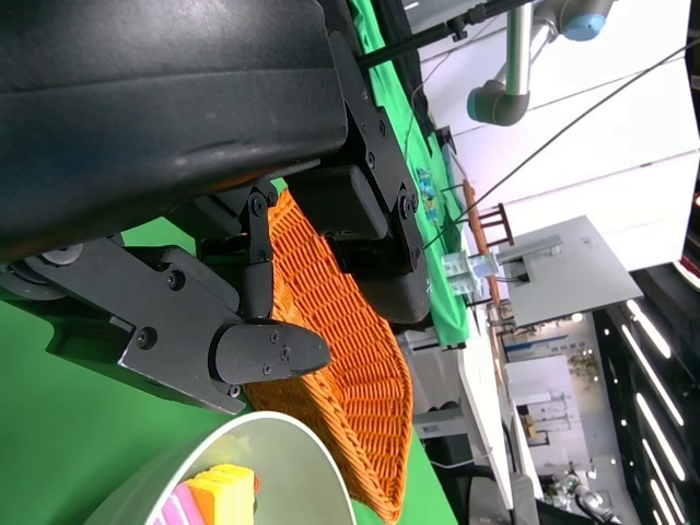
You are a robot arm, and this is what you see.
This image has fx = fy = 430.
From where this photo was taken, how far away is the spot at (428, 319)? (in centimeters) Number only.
103.4
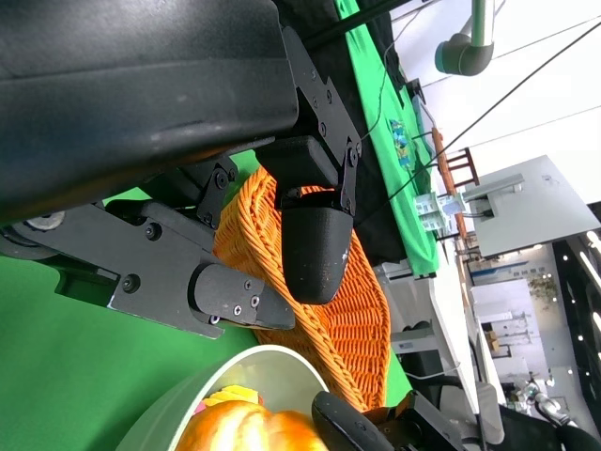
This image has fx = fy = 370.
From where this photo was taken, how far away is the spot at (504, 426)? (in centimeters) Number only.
182.2
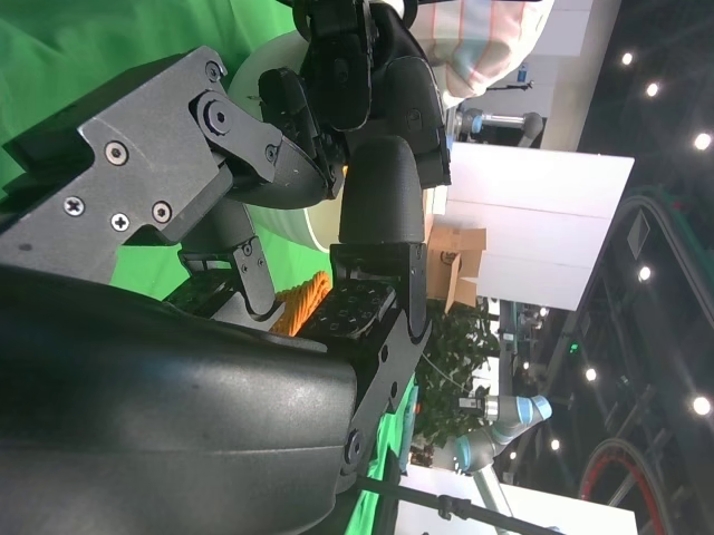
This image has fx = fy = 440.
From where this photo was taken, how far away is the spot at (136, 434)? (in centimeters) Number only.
6.7
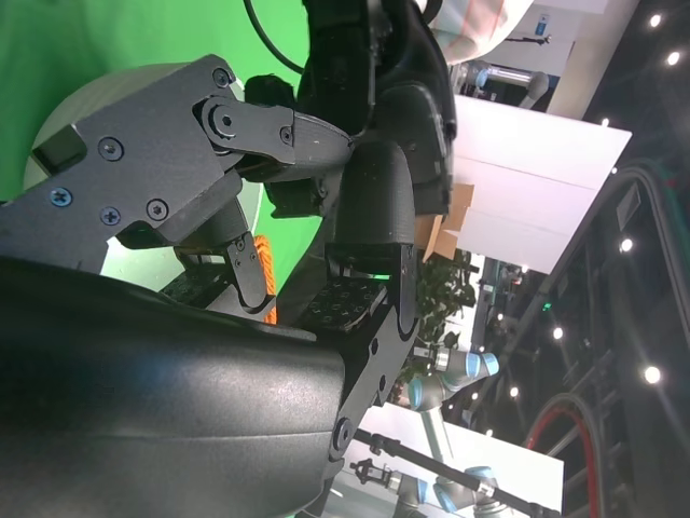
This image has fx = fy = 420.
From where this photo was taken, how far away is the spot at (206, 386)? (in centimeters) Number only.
7.2
